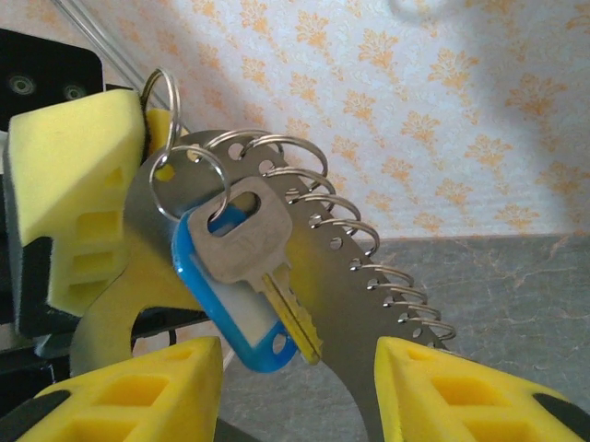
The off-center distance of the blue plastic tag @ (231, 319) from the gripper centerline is 0.016 m to the left.
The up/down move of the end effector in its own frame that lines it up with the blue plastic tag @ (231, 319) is 0.014 m up.
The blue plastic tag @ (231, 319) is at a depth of 0.084 m.
